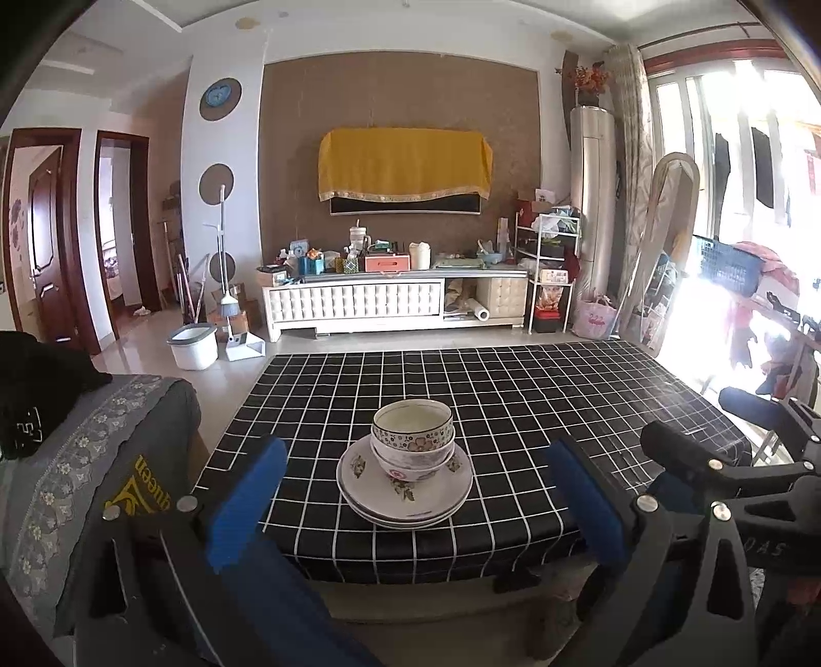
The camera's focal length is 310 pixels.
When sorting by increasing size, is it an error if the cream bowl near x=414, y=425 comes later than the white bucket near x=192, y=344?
yes
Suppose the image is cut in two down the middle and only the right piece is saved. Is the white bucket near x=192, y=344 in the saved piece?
no
